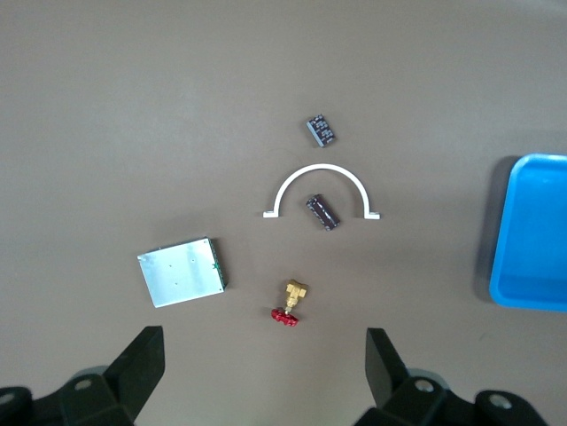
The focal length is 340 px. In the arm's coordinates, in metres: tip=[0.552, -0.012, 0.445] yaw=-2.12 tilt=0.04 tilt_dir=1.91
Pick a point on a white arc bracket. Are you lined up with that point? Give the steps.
White arc bracket: pixel (321, 167)
Going straight down, the gripper lands at: (287, 220)
Gap right in the image ≈ 0.058 m
Gap up in the image ≈ 0.093 m
Image right, in the arm's axes = (cos(yaw), sin(yaw)) = (cos(-2.12), sin(-2.12)) = (-0.522, -0.853)
Image up, in the arm's axes = (-sin(yaw), cos(yaw)) = (0.853, -0.522)
Move = gap right × image right + gap up × image up = 0.058 × (-0.522, -0.853) + 0.093 × (0.853, -0.522) = (0.049, -0.098) m
Goal = tip + move = (0.552, -0.012) + (0.049, -0.098) = (0.601, -0.110) m
Distance to move = √(0.049² + (-0.098)²) = 0.110 m
Lined up (within 0.02 m)? 0.110 ≥ 0.02, so no
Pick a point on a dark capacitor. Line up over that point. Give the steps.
Dark capacitor: pixel (322, 211)
Going straight down, the gripper lands at: (287, 220)
Gap right in the image ≈ 0.060 m
Gap up in the image ≈ 0.018 m
Image right, in the arm's axes = (cos(yaw), sin(yaw)) = (cos(-2.12), sin(-2.12)) = (-0.522, -0.853)
Image up, in the arm's axes = (-sin(yaw), cos(yaw)) = (0.853, -0.522)
Move = gap right × image right + gap up × image up = 0.060 × (-0.522, -0.853) + 0.018 × (0.853, -0.522) = (-0.016, -0.061) m
Goal = tip + move = (0.552, -0.012) + (-0.016, -0.061) = (0.536, -0.073) m
Distance to move = √((-0.016)² + (-0.061)²) = 0.063 m
Lined up before the move (within 0.02 m)? 0.063 ≥ 0.02, so no
